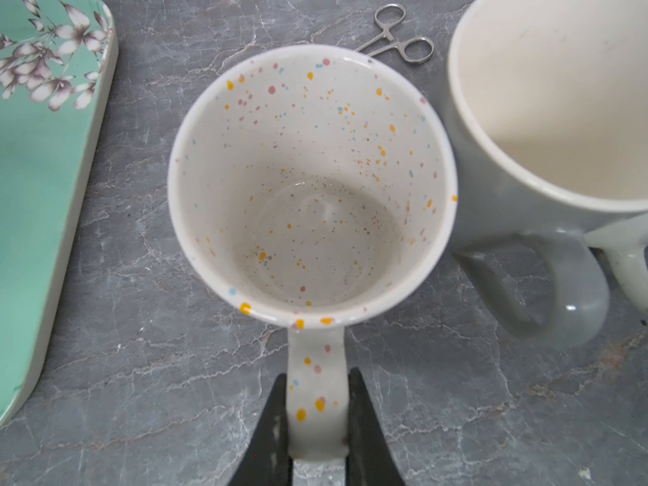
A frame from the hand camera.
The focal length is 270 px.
From the camera, how far is pixel 301,19?
Answer: 8.7 inches.
Is pixel 6,355 nearer to the point the photo was taken from than pixel 560,259? Answer yes or no.
Answer: No.
how far between pixel 560,259 and pixel 365,96
Answer: 3.2 inches.
